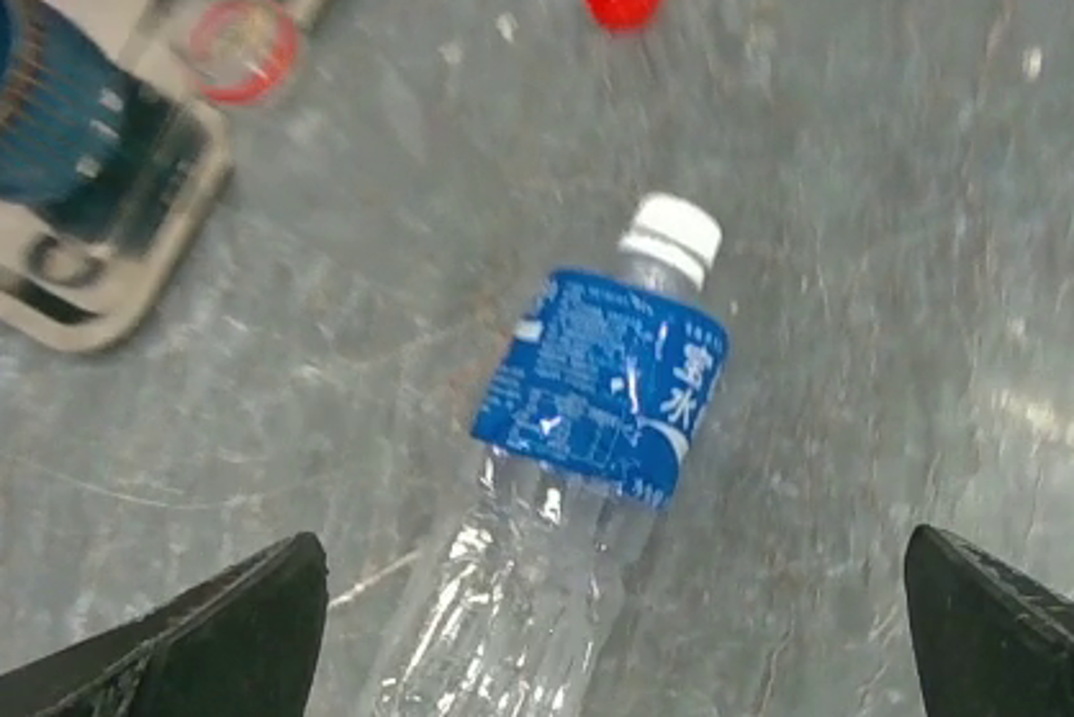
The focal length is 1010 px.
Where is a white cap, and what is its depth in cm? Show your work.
Position in the image: (671, 230)
Edge pixels: (635, 217), (716, 255)
Size in pixels = √((716 − 635)² + (255 − 217)²) = 89 px
Physical size ≈ 2.9 cm
Distance from the camera = focal length × physical size / size in pixels = 1010 × 2.9 / 89 = 32.9 cm
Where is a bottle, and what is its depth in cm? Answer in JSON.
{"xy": [602, 384], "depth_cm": 30.8}
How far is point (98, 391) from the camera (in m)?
0.421
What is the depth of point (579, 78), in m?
0.396
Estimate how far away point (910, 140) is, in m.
0.360
